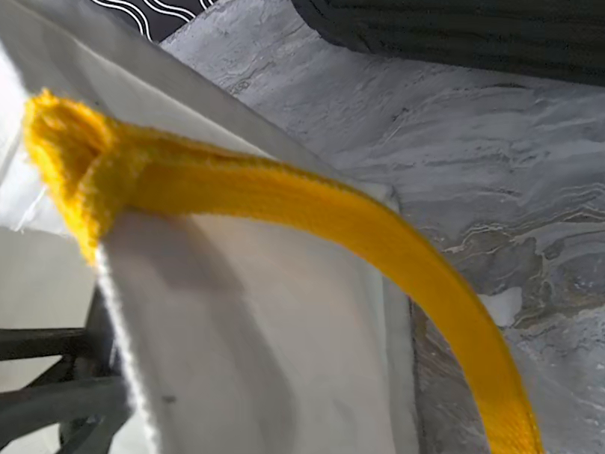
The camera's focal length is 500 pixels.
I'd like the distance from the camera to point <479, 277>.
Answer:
about 27.1 cm
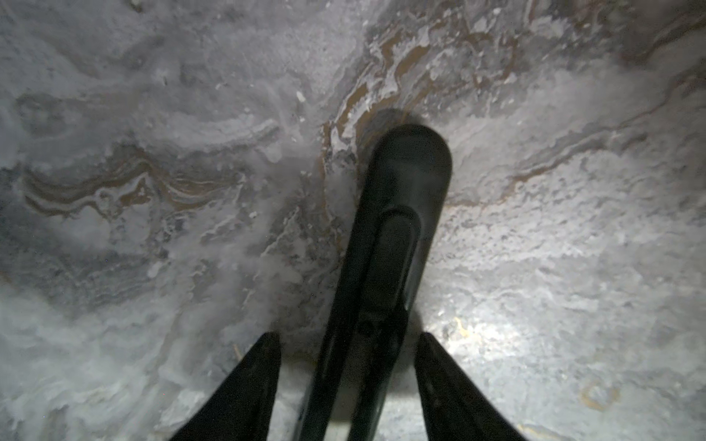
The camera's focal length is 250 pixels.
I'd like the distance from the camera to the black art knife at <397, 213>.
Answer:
about 8.1 cm
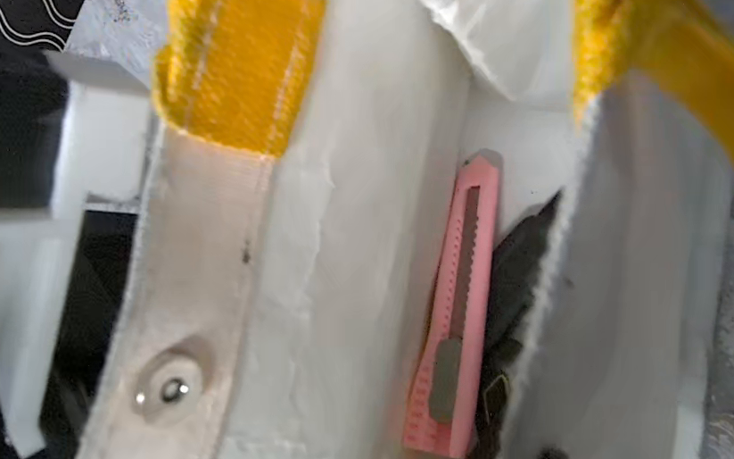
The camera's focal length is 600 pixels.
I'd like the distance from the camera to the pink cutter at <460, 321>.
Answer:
about 28.4 cm
